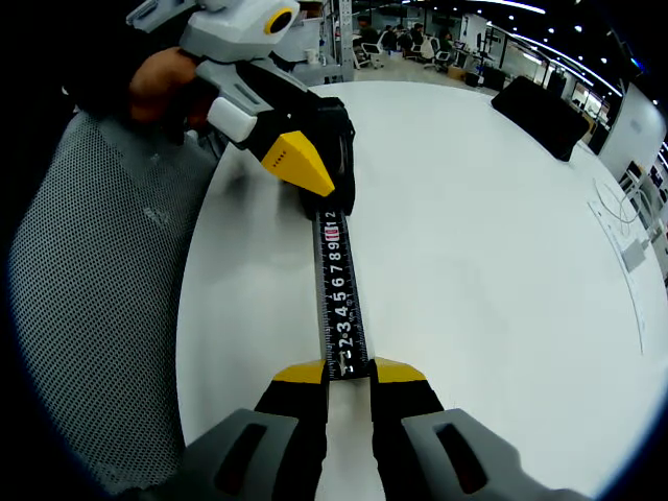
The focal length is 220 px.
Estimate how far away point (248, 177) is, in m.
0.222
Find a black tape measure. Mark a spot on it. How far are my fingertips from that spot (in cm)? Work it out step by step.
Where the fingertips would meet: pixel (349, 357), depth ~ 12.5 cm
Black tape measure: pixel (341, 328), depth ~ 12.3 cm
Forward = object depth - fingertip depth = 12.3 - 12.5 = -0.2 cm
Right of the fingertips ~ -0.4 cm
Down from the fingertips ~ -2.0 cm
Straight-line distance = sqrt(forward**2 + right**2 + down**2) = sqrt((-0.2)**2 + (-0.4)**2 + (-2.0)**2) = 2.0 cm
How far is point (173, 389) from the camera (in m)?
0.115
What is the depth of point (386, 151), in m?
0.230
